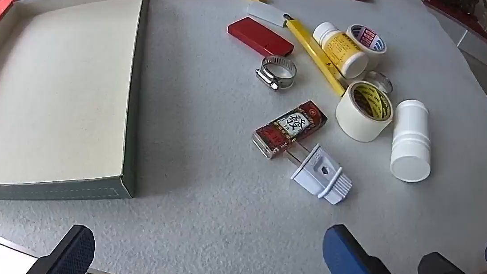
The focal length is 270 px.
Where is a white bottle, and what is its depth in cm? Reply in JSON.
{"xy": [411, 142], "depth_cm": 18.0}
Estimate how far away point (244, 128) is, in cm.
21.9
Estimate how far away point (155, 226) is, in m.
0.175
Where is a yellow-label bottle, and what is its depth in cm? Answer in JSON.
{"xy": [340, 49], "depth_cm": 23.9}
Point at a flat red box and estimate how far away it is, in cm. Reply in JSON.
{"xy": [259, 36], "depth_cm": 26.8}
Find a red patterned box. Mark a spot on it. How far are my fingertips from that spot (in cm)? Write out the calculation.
Where the fingertips would meet: at (207, 221), depth ≈ 13.1 cm
Red patterned box: at (289, 128), depth ≈ 20.8 cm
Forward = object depth − fingertip depth = 20.8 − 13.1 = 7.7 cm
Right of the fingertips ≈ 6.4 cm
Down from the fingertips ≈ -5.1 cm
Total distance = √(forward² + right² + down²) = √(7.7² + 6.4² + (-5.1)²) = 11.2 cm
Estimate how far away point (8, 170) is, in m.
0.183
